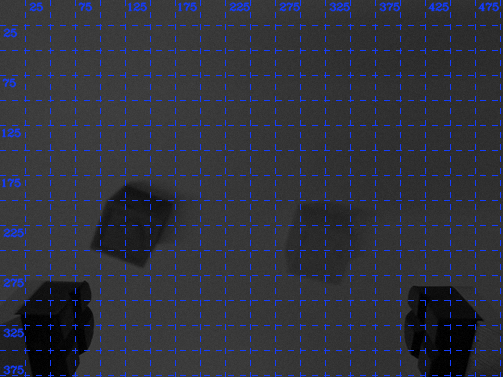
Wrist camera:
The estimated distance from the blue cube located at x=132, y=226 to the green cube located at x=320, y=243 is 18.0 cm.
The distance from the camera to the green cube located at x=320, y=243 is 38.5 cm.
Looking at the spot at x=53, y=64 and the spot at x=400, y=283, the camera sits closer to the spot at x=53, y=64.
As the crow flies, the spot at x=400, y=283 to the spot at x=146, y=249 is 28.2 cm.
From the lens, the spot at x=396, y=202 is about 42.4 cm away.
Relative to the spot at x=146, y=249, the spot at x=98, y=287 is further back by 7.2 cm.
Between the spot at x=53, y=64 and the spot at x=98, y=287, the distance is 24.5 cm.
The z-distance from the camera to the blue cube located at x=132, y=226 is 37.9 cm.
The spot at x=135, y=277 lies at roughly 45.5 cm from the camera.
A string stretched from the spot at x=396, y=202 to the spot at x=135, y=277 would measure 30.0 cm.
